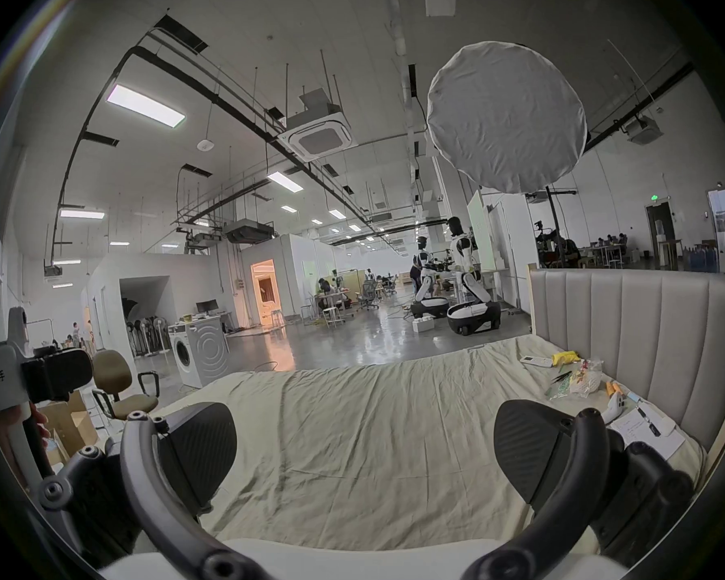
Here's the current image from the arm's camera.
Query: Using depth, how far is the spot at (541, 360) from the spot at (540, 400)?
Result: About 11.0 inches.
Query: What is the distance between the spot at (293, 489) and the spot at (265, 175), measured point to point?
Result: About 314.6 inches.
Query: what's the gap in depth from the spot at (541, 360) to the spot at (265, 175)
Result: About 227.5 inches.
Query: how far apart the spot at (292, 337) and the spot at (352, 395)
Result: About 183.1 inches.
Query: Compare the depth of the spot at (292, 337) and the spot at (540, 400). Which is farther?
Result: The spot at (292, 337).
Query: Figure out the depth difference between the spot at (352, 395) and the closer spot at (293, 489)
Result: About 19.1 inches.
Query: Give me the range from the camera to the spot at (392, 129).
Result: About 225.0 inches.
